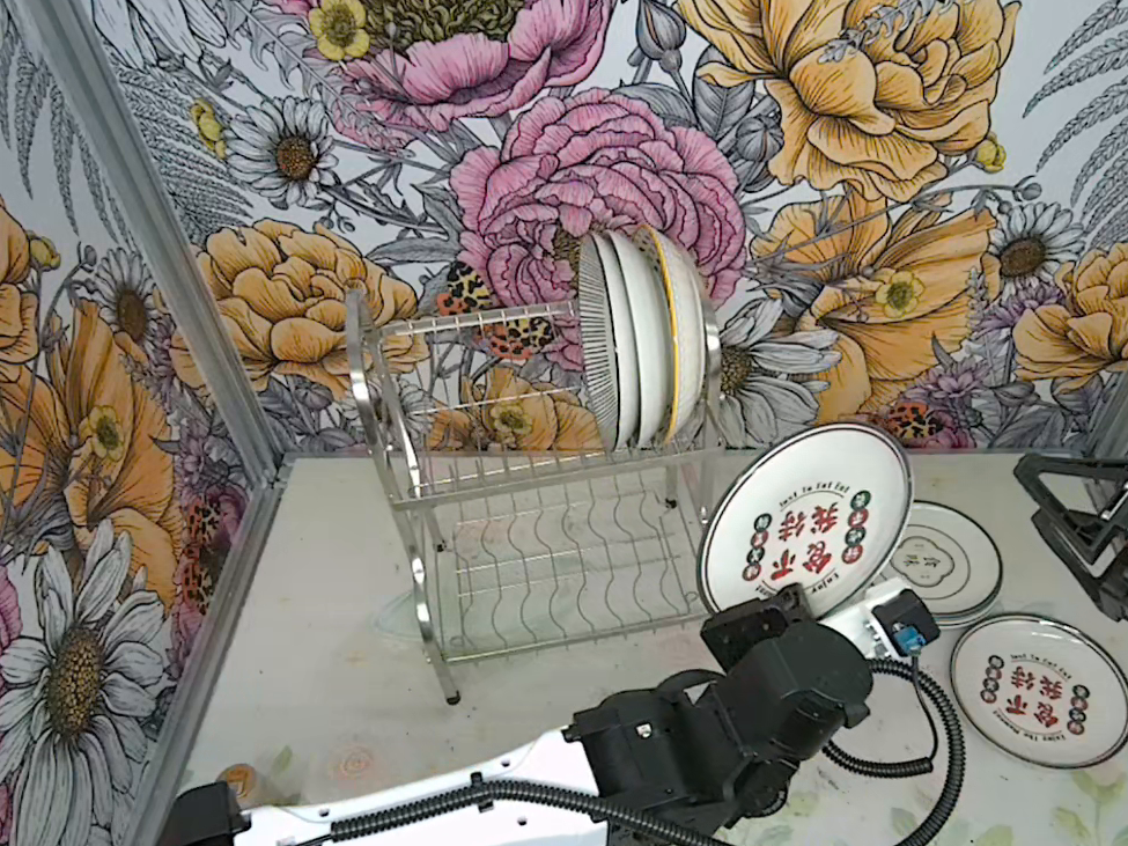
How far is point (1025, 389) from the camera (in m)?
1.205
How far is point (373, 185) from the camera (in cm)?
97.3
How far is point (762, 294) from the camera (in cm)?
108.1
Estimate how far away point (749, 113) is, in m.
0.919
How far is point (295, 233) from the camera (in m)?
1.015
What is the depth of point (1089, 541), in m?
0.503
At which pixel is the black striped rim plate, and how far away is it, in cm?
(604, 303), 72.3 cm
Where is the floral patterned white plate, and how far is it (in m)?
(1026, 681), 1.008 m
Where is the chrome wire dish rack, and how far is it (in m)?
(464, 336), 1.126 m
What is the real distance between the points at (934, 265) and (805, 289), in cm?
15.2
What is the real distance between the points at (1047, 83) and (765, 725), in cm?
78.5
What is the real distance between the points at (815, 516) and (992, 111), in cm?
52.1
